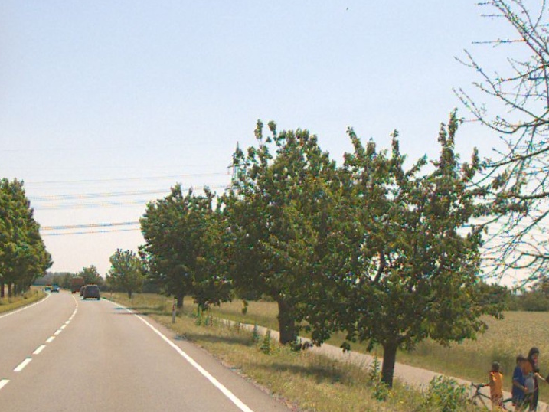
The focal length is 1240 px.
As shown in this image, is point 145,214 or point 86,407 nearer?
point 86,407

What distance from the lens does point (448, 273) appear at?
25.1 meters

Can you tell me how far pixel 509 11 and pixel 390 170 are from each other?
591 inches

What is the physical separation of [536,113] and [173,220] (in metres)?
61.2

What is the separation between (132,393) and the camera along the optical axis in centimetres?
1761

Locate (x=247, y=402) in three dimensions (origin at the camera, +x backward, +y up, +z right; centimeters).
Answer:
(-1659, -252, -36)

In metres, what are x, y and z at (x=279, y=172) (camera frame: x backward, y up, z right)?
(-39.60, 1.00, 0.16)

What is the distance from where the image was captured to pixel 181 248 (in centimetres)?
7404

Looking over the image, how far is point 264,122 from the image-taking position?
131 feet

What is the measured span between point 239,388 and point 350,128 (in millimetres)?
10067

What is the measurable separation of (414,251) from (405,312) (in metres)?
1.17

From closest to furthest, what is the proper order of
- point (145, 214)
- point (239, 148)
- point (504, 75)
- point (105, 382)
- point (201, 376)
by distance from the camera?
1. point (504, 75)
2. point (105, 382)
3. point (201, 376)
4. point (239, 148)
5. point (145, 214)

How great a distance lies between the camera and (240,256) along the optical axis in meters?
40.1

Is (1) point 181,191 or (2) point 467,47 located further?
(1) point 181,191

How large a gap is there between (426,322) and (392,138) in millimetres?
4348

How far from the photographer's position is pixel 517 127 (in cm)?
1262

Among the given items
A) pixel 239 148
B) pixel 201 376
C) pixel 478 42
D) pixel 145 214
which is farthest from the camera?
pixel 145 214

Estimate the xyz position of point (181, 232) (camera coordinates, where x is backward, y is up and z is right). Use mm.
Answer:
(-74162, -1506, -5555)

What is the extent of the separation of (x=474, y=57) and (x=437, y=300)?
13.5 meters

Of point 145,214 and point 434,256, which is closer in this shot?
point 434,256

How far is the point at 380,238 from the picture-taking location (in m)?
25.3

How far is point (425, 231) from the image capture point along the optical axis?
27791 millimetres

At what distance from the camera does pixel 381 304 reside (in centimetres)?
2628
